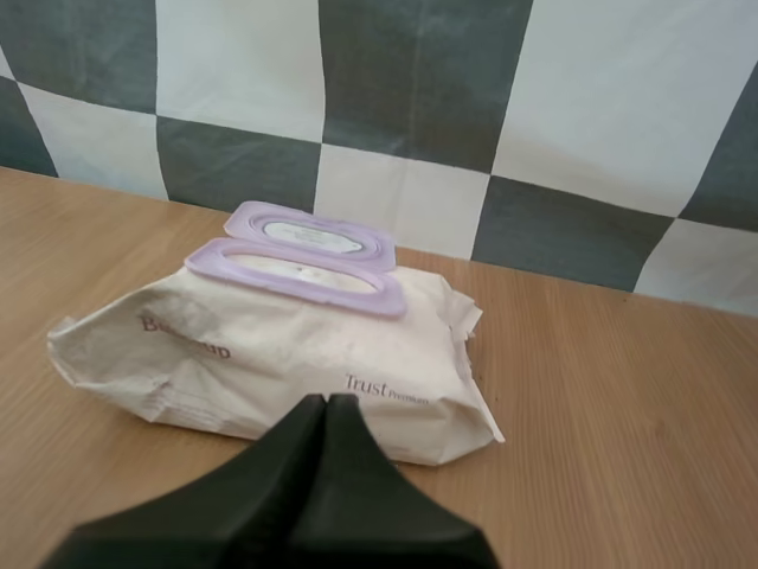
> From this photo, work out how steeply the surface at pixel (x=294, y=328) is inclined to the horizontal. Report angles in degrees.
21
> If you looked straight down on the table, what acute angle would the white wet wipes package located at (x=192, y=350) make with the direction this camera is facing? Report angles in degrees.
80
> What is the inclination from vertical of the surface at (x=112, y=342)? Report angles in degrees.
3
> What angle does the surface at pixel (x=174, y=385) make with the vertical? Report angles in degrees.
32
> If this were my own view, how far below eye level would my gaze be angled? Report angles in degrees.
34
